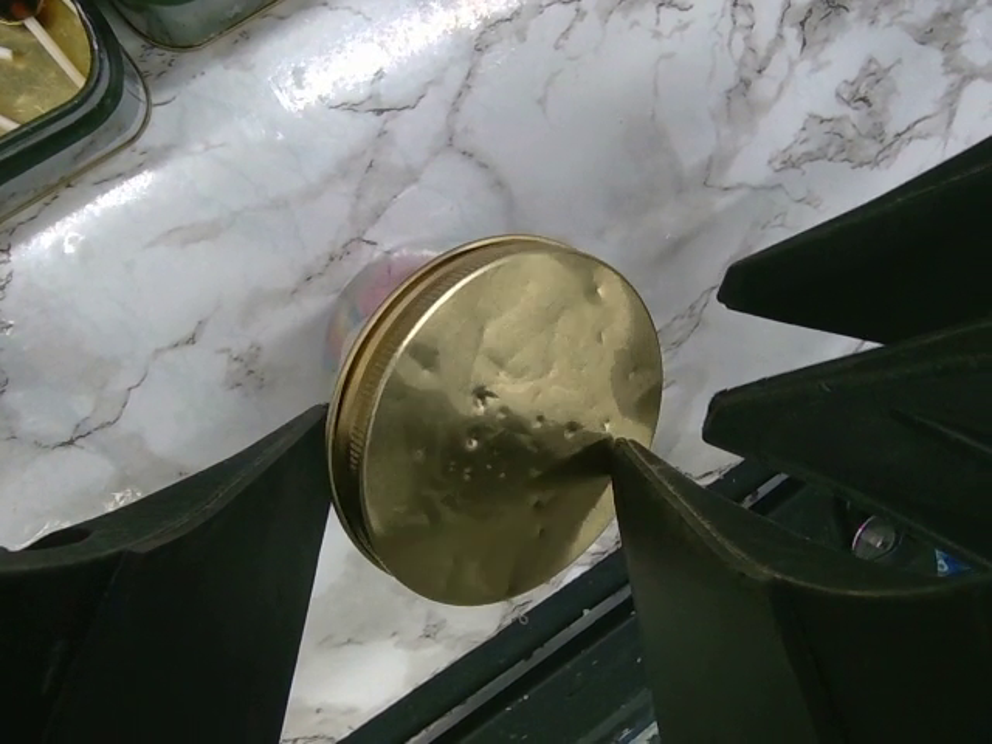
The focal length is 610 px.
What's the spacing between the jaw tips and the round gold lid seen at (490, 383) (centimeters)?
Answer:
3.1
